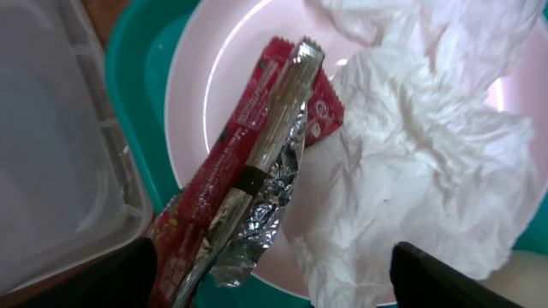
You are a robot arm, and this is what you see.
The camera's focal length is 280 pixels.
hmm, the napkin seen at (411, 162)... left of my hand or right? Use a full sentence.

To bring the tool in line with the napkin seen at (411, 162), nudge it right.

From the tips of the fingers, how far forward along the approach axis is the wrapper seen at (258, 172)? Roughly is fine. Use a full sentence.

Measured along the approach axis, the fingertips are short of the wrapper seen at (258, 172) by 1 in.

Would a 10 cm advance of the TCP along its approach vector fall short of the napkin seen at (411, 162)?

nope

